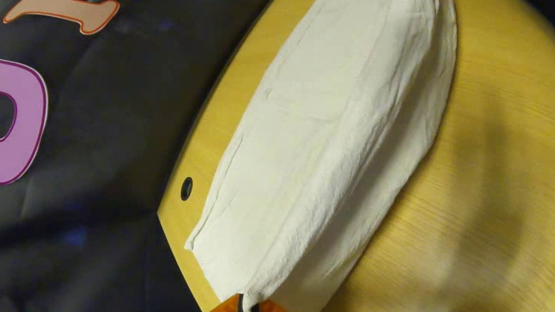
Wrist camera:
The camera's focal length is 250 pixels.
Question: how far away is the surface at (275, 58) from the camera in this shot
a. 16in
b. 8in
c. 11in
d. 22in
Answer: a

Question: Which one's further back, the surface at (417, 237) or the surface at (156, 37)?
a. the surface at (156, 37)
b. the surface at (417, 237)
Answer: a

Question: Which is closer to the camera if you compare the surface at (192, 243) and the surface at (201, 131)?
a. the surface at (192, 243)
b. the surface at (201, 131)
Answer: a

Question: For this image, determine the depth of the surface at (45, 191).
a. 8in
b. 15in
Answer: b

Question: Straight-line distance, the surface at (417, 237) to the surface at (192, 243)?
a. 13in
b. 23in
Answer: a

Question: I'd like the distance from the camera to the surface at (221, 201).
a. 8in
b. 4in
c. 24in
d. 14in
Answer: d

